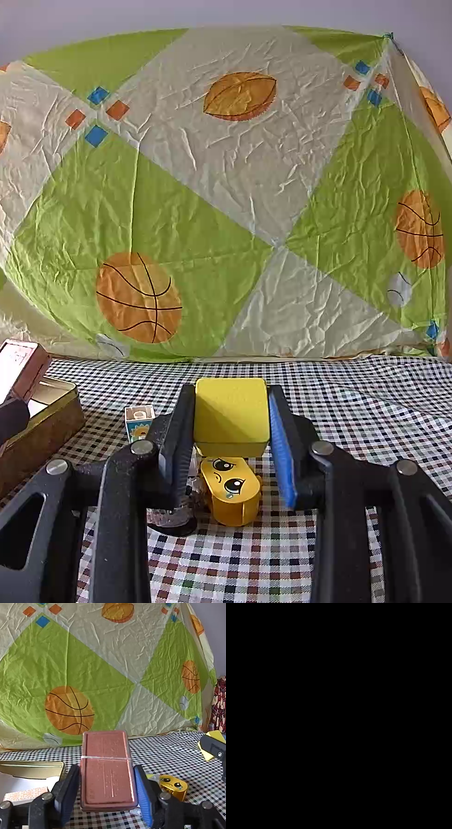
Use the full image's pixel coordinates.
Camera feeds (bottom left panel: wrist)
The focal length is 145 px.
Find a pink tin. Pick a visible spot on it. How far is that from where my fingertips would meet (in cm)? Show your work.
Where the fingertips would meet: at (105, 769), depth ≈ 13.1 cm
Pink tin: at (108, 771), depth ≈ 11.1 cm
Forward = object depth - fingertip depth = 11.1 - 13.1 = -2.0 cm
Right of the fingertips ≈ 0.2 cm
Down from the fingertips ≈ -0.3 cm
Distance = √(forward² + right² + down²) = √((-2.0)² + 0.2² + (-0.3)²) = 2.0 cm
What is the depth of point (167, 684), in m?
0.530
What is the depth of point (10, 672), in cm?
34.5
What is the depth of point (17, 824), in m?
0.061
